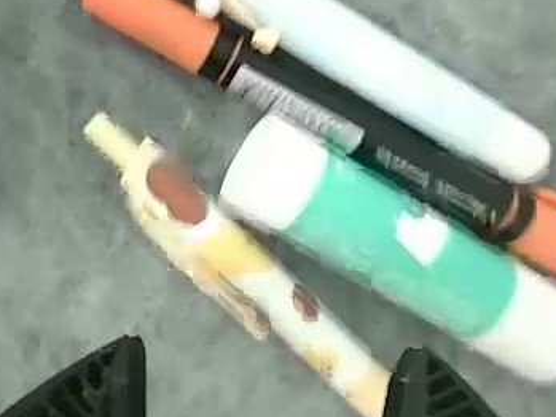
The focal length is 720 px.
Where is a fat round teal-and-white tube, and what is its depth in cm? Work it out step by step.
Position in the image: (400, 247)
Edges: (386, 298), (434, 214)
Size in the image = √((434 − 386)² + (298 − 214)²) = 97 px
Real size ≈ 2.0 cm
Distance from the camera = focal length × real size ÷ size in the image = 720 × 2.0 ÷ 97 = 14.8 cm
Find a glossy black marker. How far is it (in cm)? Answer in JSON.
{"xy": [368, 150], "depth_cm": 14.8}
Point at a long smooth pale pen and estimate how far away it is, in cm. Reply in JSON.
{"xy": [289, 15], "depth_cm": 13.9}
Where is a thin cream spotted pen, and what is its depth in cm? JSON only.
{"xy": [233, 263], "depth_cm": 14.8}
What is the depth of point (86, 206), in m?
0.153
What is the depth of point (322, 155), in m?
0.141
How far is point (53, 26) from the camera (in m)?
0.143
